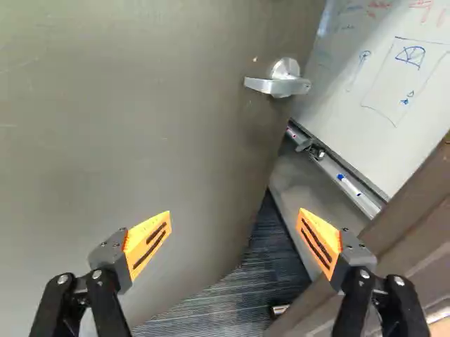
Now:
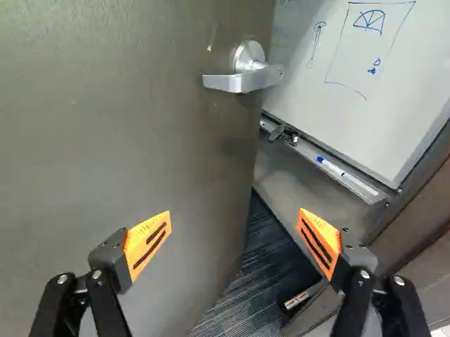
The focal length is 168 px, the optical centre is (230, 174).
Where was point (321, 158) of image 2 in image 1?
[342, 176]
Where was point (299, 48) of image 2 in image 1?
[342, 72]
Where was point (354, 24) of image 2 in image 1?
[396, 57]
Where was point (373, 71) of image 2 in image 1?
[405, 101]
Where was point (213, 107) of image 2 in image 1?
[248, 102]
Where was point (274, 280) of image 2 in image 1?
[269, 286]
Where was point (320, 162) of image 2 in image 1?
[339, 179]
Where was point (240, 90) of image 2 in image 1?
[269, 91]
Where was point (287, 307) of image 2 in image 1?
[275, 312]
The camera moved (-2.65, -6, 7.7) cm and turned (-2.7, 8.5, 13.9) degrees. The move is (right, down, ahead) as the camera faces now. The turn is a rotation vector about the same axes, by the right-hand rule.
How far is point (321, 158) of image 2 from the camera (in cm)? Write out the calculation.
Match in image 1: (342, 176)
Lens distortion: small
Without the rotation = (342, 176) rotated by (2.7, -8.5, -13.9) degrees = (306, 146)
Parallax in x = 306 - 321 = -15 px
Pixels from centre = 306 - 230 = 76 px
Depth = (focal length * move right - pixels from centre * move ahead) / parallax = (168 * (-2.65) - 76 * 7.7) / (-15) = (-445.2 - 585.2) / (-15) = -1030.4 / (-15) = 68.7 cm
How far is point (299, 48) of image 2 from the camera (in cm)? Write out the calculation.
Match in image 1: (342, 72)
Lens distortion: small
Without the rotation = (342, 72) rotated by (2.7, -8.5, -13.9) degrees = (286, 48)
Parallax in x = 286 - 299 = -13 px
Pixels from centre = 286 - 230 = 56 px
Depth = (focal length * move right - pixels from centre * move ahead) / parallax = (168 * (-2.65) - 56 * 7.7) / (-13) = (-445.2 - 431.2) / (-13) = -876.4 / (-13) = 67.4 cm
